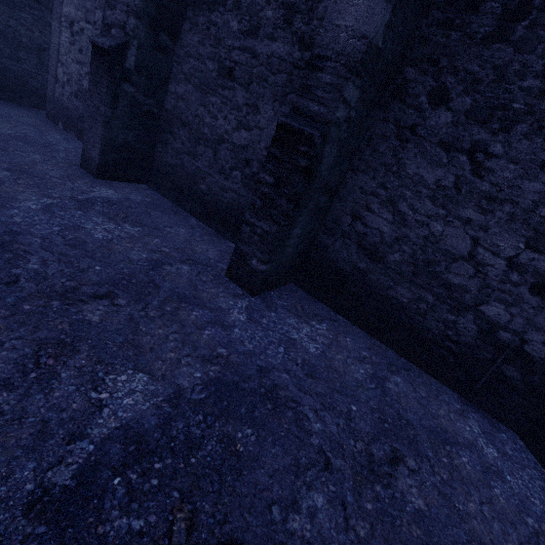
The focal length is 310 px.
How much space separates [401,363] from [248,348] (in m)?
2.45

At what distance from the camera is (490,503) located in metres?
2.82

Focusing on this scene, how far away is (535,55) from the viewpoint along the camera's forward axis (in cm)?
350

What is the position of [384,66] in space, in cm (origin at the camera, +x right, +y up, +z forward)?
(139, 254, 396)

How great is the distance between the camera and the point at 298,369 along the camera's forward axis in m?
3.48

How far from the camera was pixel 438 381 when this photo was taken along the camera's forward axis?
4458mm

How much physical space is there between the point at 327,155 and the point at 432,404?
344 cm

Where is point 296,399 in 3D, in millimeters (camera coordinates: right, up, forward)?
(242, -1269, 3059)

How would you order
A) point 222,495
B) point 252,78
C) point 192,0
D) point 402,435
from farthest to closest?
point 192,0 > point 252,78 > point 402,435 > point 222,495

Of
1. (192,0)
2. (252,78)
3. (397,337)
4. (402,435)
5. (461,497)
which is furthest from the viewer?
(192,0)

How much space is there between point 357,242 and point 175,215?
359 cm

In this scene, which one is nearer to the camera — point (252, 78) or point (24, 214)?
point (24, 214)

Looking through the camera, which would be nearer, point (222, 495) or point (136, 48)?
point (222, 495)

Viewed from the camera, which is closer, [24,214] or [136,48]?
[24,214]

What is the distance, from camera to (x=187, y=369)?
287 cm

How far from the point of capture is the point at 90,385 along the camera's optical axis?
2.35 m

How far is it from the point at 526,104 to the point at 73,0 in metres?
9.73

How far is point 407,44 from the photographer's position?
410 cm

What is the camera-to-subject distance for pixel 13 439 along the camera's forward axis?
6.08 feet

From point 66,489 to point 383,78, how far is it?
5.13m

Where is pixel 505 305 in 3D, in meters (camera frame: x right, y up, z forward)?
(2.95, -0.43, 3.92)

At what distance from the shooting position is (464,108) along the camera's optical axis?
3.90 m

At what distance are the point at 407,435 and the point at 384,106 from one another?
13.6 feet
